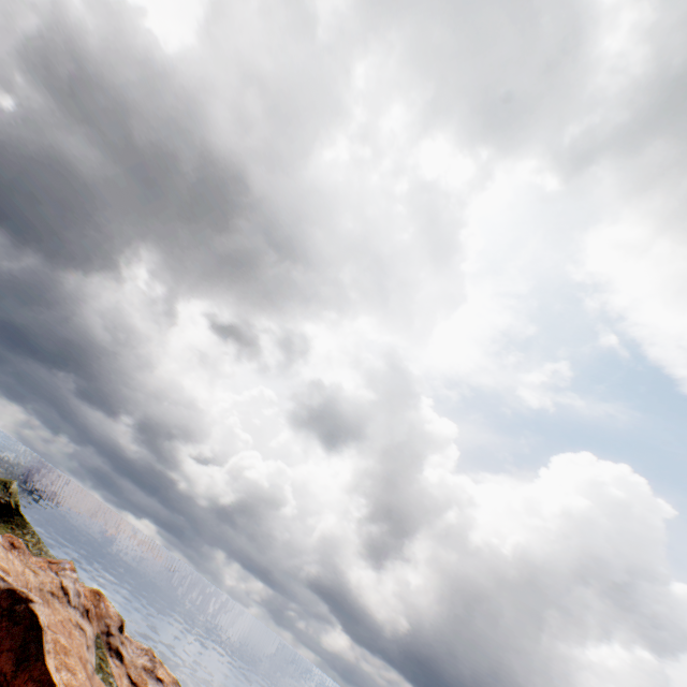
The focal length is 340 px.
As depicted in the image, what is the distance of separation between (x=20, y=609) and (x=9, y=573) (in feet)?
15.5

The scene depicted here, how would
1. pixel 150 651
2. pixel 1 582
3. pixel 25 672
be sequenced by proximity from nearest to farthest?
pixel 25 672, pixel 1 582, pixel 150 651

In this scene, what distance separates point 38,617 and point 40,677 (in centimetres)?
354

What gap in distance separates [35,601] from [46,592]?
8.08 meters

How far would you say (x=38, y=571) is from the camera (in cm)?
3164

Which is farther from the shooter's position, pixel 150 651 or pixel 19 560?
pixel 150 651

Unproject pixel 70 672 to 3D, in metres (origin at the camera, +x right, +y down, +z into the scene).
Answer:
(-20.26, 24.39, 25.47)

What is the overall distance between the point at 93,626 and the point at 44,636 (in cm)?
1563

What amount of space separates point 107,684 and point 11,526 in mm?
20487

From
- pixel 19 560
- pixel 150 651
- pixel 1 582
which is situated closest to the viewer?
pixel 1 582

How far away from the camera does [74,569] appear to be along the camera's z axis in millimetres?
36250

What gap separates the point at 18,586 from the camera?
25.2 metres

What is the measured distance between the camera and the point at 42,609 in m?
24.8

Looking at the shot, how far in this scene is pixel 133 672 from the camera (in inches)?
1484

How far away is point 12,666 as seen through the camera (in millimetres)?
22172

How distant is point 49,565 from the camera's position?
111 feet

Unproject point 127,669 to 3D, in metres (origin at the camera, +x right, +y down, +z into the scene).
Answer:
(-23.44, 35.30, 37.22)

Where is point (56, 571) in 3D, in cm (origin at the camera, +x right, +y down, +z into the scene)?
(-2819, 2239, 3372)

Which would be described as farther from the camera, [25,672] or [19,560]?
[19,560]

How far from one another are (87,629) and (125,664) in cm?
819

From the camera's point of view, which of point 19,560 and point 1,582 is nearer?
point 1,582

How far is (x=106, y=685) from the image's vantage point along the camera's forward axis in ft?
109

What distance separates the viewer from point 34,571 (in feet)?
102
